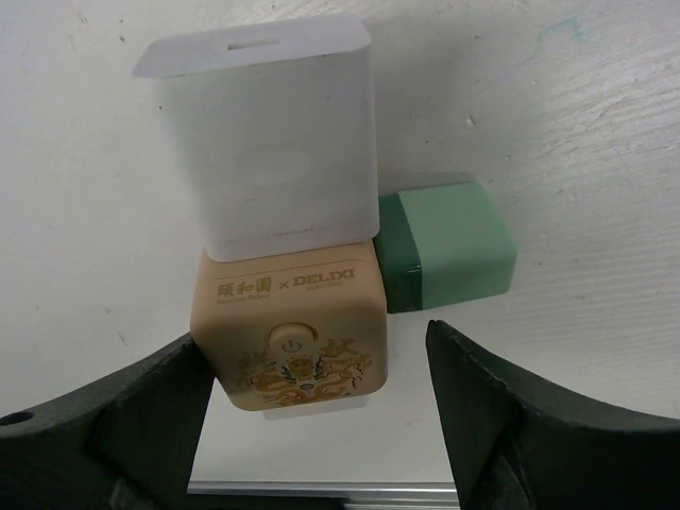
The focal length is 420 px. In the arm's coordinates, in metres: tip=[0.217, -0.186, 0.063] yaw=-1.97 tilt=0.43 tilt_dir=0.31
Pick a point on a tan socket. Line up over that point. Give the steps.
Tan socket: pixel (289, 328)
Spot straight below the gripper: (324, 326)
Gap right in the picture ≈ 0.000 m
Gap up in the picture ≈ 0.021 m
Picture right, in the arm's axes = (cos(yaw), sin(yaw)) = (cos(-1.97), sin(-1.97)) = (-0.389, -0.921)
Picture up, in the arm's axes = (-sin(yaw), cos(yaw)) = (0.921, -0.389)
Move = gap right × picture right + gap up × picture up = 0.000 × (-0.389, -0.921) + 0.021 × (0.921, -0.389) = (0.019, -0.008) m
Target = tip + move = (0.217, -0.186) + (0.019, -0.008) = (0.236, -0.194) m
Length of the move = √(0.019² + (-0.008)²) = 0.021 m
Lined up before moving (within 0.02 m)? 0.021 ≥ 0.02, so no
